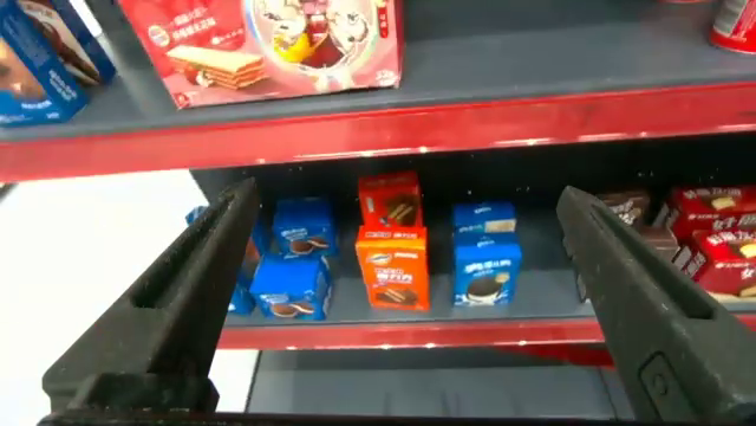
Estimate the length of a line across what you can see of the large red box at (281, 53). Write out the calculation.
True size: about 22.8 cm
Opposite edges: (149, 53), (402, 53)
Size in the image = 402 - 149 = 253 px
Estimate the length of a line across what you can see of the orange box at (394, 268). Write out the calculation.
True size: about 10.2 cm
Opposite edges: (360, 268), (427, 268)
Size in the image = 427 - 360 = 67 px
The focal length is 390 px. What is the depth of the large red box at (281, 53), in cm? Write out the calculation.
Depth = focal length * true size / size in the image = 390 * 22.8 / 253 = 35.1 cm
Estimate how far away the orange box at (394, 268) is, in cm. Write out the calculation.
Depth = focal length * true size / size in the image = 390 * 10.2 / 67 = 59.4 cm
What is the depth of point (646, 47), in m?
0.373
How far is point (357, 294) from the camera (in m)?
0.714
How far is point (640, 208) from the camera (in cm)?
68.0
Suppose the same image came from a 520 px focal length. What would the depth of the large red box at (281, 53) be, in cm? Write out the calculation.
Depth = focal length * true size / size in the image = 520 * 22.8 / 253 = 46.9 cm
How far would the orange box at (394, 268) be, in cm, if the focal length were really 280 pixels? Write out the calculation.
Depth = focal length * true size / size in the image = 280 * 10.2 / 67 = 42.6 cm
